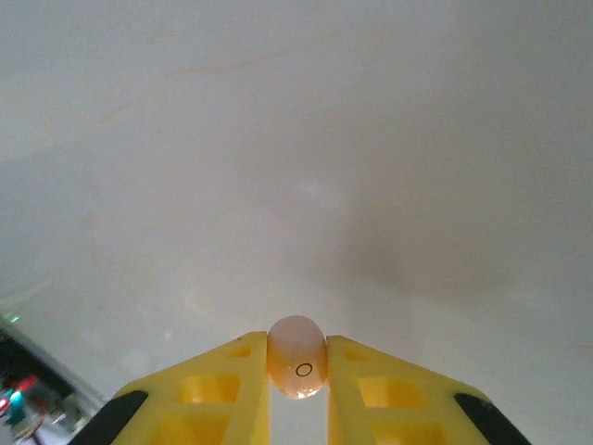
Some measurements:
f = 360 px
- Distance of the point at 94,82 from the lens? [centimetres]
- 12.1 centimetres.
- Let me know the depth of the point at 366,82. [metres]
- 0.081 metres.
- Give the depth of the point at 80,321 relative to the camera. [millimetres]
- 219 millimetres.
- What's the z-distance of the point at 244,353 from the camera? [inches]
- 3.1 inches.
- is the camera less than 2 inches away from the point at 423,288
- No.
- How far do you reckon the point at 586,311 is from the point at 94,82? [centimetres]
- 15.4 centimetres.
